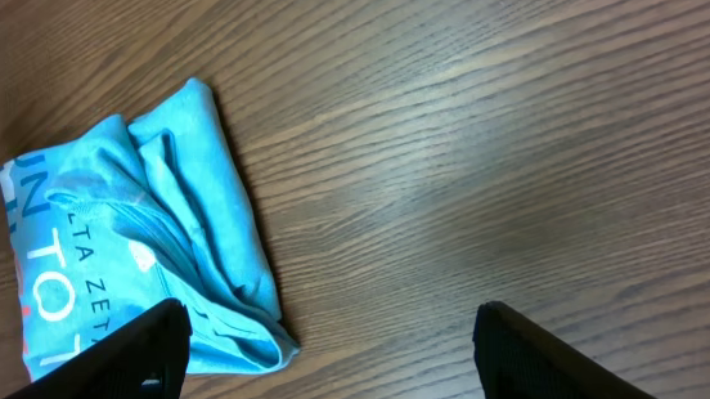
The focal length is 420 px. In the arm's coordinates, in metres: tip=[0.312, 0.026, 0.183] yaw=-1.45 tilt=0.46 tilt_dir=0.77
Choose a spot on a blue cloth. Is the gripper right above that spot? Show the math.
Blue cloth: pixel (133, 229)
Where the gripper would land: (414, 202)
Error right in the image ≈ -0.194 m
Error up in the image ≈ -0.024 m
Image right, in the arm's axes = (cos(yaw), sin(yaw)) = (cos(-1.45), sin(-1.45)) = (0.121, -0.993)
Image up, in the arm's axes = (-sin(yaw), cos(yaw)) = (0.993, 0.121)
Move = error right × image right + error up × image up = -0.194 × (0.121, -0.993) + (-0.024) × (0.993, 0.121) = (-0.047, 0.190) m
New position = tip + move = (0.312, 0.026) + (-0.047, 0.190) = (0.265, 0.216) m
Distance to move = √((-0.047)² + 0.190²) = 0.196 m
Lined up (within 0.02 m)? 0.196 ≥ 0.02, so no
